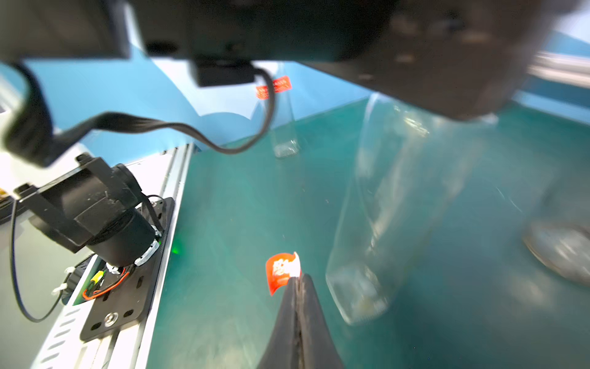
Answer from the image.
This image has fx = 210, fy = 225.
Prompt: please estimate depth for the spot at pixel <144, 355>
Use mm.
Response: Somewhere near 218 mm.

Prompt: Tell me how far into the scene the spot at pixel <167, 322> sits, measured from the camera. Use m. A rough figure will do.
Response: The depth is 0.24 m.

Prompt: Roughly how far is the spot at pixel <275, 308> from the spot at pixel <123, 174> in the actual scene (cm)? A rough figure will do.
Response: 24 cm

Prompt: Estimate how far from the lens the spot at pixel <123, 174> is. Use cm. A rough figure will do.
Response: I'd say 26 cm.

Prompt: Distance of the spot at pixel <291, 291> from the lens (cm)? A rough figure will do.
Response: Looks like 8 cm.

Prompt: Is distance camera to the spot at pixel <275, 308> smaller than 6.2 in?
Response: No

